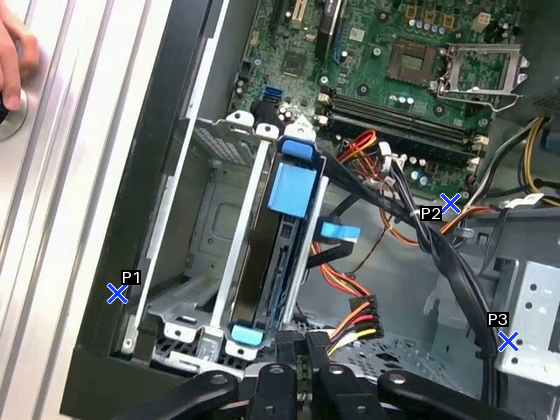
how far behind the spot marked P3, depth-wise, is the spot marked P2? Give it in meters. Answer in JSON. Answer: {"result_m": 0.154}
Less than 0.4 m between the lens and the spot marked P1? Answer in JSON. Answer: {"result": true}
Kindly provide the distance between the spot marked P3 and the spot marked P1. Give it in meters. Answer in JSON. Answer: {"result_m": 0.207}
